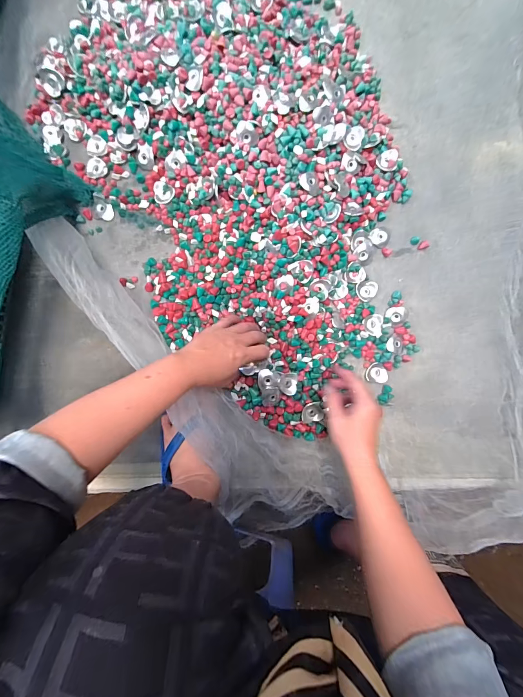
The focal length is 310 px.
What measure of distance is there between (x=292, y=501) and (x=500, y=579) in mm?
634

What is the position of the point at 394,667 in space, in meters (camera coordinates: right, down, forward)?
(0.123, 0.295, 0.282)

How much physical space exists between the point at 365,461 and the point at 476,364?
1.027 ft

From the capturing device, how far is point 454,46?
52.8 cm

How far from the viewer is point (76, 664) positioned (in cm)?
12.9

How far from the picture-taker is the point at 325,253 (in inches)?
19.94

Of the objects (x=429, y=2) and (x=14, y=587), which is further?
(x=429, y=2)

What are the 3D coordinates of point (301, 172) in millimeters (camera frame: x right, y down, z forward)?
(63, -279, 483)

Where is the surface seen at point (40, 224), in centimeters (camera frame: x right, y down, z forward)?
(-31.6, -17.9, 43.8)

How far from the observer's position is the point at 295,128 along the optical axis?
48.0 cm

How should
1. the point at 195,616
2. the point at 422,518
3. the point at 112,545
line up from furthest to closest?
1. the point at 422,518
2. the point at 112,545
3. the point at 195,616

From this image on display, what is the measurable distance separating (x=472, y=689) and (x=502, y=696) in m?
0.027

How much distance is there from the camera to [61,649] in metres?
0.132

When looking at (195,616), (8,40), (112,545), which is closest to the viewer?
(195,616)

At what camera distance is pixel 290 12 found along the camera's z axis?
515 mm

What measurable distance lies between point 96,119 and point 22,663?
0.668 m

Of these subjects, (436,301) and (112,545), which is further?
(436,301)

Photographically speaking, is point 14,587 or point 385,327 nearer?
point 14,587

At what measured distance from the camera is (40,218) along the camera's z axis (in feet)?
1.438

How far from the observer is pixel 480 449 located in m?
0.522

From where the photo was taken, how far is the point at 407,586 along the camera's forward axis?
311 millimetres

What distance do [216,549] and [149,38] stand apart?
2.296 feet

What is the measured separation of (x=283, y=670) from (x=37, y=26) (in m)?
0.887
